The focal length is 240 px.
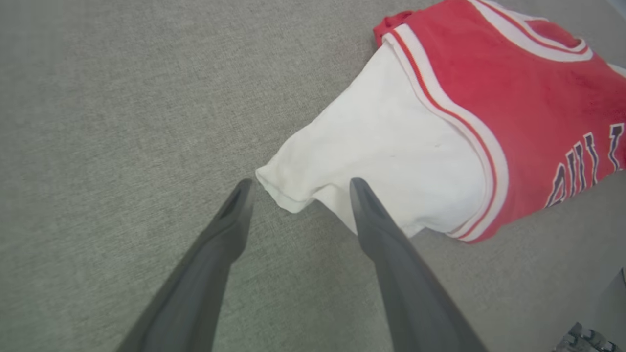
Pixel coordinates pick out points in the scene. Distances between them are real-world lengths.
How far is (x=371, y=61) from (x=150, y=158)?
0.155m

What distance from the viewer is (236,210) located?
81 millimetres

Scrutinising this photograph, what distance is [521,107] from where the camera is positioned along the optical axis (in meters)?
0.154

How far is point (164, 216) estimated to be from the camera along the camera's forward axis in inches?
5.14

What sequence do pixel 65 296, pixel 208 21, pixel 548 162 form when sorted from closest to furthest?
pixel 65 296, pixel 548 162, pixel 208 21

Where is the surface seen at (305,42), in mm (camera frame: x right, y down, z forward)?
(-5, -99, 186)

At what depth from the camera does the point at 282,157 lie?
0.146 meters

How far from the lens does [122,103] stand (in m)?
0.148

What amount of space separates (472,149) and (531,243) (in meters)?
0.102

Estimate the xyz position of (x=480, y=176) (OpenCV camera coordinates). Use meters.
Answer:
(0.096, 0.005, 0.133)

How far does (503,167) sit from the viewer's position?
5.26 inches

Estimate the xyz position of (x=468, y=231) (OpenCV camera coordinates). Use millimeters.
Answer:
(94, 38, 140)

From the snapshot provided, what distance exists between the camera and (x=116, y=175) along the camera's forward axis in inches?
5.25

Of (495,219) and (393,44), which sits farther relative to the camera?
(393,44)

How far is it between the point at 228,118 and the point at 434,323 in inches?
5.82

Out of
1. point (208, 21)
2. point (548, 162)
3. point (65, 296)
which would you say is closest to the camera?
point (65, 296)

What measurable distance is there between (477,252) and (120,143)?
0.240 metres

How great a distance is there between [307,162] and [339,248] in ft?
0.180

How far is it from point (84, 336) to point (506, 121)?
0.874ft

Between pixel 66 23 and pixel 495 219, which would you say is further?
pixel 66 23

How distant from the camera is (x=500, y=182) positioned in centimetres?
13.1

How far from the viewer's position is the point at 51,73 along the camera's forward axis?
150 mm
